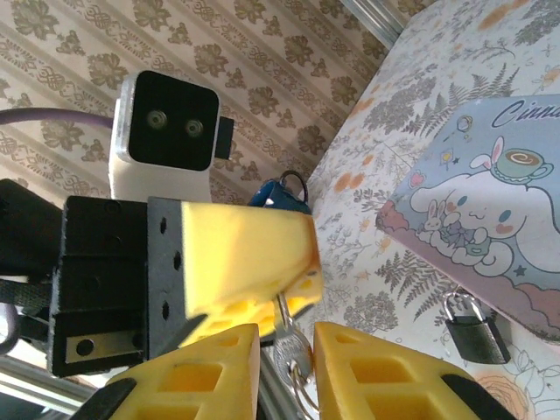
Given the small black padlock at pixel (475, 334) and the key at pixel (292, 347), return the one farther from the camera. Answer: The small black padlock
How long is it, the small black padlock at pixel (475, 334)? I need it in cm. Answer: About 4.9 cm
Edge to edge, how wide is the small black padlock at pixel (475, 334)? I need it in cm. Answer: About 3.0 cm
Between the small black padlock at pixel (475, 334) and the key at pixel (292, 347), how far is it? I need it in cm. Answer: About 17.5 cm
